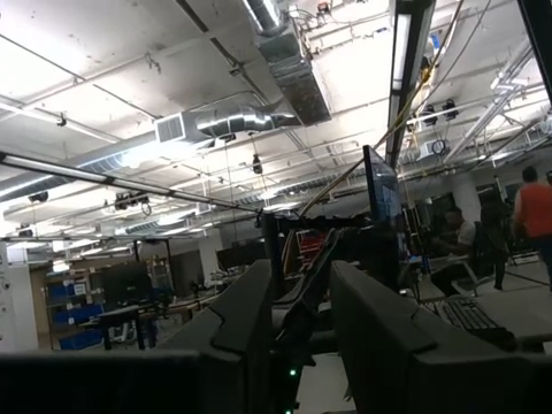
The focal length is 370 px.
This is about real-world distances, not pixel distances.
1. Q: distance between the spot at (309, 92) and the spot at (190, 58)?
1.15m
2. What's the camera depth reading for the spot at (48, 145)?
4.08m
3. what depth is the spot at (190, 58) at
3.28m
